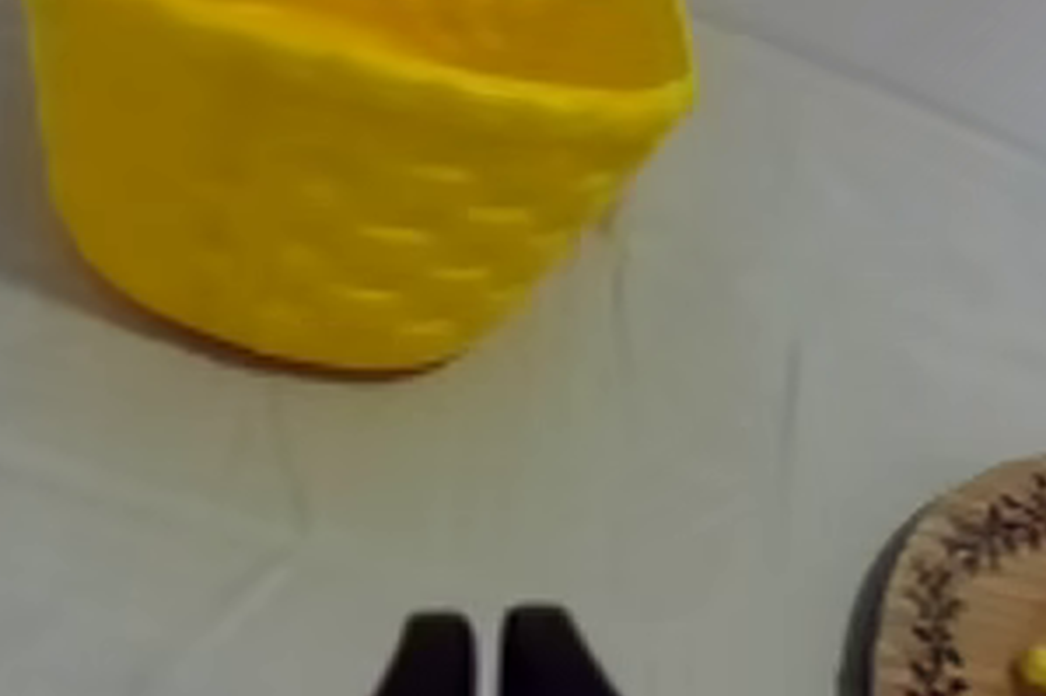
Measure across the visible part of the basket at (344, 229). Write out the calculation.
Actual span: about 18.6 cm
Edge pixels: (33, 64), (694, 64)
Apparent span = 694 - 33 = 661 px
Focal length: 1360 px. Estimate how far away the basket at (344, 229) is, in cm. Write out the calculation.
Depth = focal length * actual span / apparent span = 1360 * 18.6 / 661 = 38.3 cm
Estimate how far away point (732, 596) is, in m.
0.398
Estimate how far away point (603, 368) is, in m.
0.456
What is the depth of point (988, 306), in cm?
56.3
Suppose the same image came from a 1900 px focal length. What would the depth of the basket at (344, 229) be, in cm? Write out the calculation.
Depth = focal length * actual span / apparent span = 1900 * 18.6 / 661 = 53.5 cm
